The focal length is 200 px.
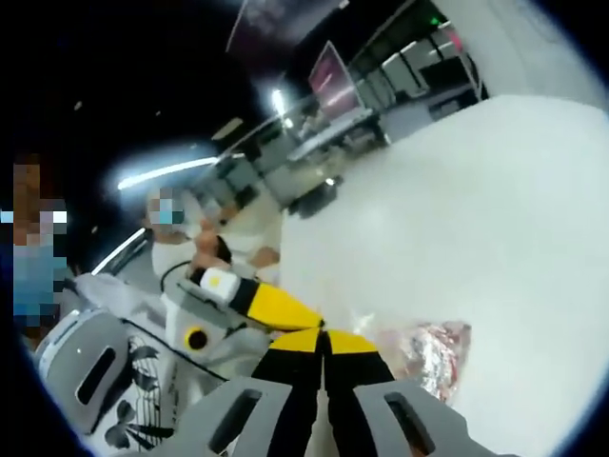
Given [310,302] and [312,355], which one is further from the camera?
[310,302]

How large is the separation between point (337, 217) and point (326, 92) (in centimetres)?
54.3

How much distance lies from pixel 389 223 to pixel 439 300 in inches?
5.64

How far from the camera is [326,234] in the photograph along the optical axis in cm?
34.1

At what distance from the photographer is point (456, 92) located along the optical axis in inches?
55.95

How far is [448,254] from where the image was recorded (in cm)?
16.6

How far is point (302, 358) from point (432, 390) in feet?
0.302

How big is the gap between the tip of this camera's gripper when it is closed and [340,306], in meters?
0.072

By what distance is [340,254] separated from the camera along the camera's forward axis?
0.271 m

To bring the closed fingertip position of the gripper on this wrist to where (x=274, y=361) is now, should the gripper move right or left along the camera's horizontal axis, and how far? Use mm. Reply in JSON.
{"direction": "left", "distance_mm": 30}

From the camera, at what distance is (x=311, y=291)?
0.242 m

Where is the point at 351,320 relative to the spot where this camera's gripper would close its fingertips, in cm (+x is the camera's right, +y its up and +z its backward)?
(1.9, -2.1, -4.7)

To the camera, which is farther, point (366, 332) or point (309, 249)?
point (309, 249)

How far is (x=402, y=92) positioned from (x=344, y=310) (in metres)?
2.620

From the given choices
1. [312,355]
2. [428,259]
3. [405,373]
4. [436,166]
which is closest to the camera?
[312,355]

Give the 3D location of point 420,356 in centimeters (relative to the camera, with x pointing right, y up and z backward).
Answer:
(7.2, -8.4, -11.2)

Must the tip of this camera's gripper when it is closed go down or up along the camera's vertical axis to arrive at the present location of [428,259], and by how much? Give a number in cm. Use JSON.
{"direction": "up", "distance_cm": 3.4}

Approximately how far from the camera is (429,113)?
61.61 inches

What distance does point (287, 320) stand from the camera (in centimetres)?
12.3

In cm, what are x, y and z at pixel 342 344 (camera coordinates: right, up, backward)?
(1.2, -5.4, -9.2)

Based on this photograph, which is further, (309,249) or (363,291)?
(309,249)

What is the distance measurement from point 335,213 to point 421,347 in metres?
0.306

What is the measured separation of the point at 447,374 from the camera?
0.088 metres

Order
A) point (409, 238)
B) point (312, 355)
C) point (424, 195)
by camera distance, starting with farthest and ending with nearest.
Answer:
point (424, 195), point (409, 238), point (312, 355)

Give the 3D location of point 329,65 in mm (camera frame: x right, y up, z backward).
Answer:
(34, 522, -445)

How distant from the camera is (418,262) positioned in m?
0.183

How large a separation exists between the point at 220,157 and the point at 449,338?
512.2 cm
